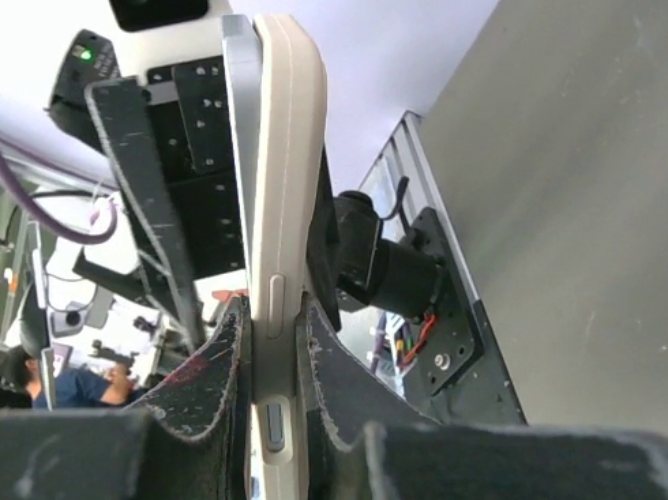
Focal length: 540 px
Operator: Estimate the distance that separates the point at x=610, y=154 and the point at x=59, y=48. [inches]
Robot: roughly 24 in
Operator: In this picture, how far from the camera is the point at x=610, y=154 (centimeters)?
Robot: roughly 37 cm
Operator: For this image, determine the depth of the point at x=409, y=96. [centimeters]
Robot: roughly 71 cm
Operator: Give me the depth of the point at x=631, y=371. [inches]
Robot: roughly 12 in
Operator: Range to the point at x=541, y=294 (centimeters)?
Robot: roughly 39 cm
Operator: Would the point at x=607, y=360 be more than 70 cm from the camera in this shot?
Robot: no
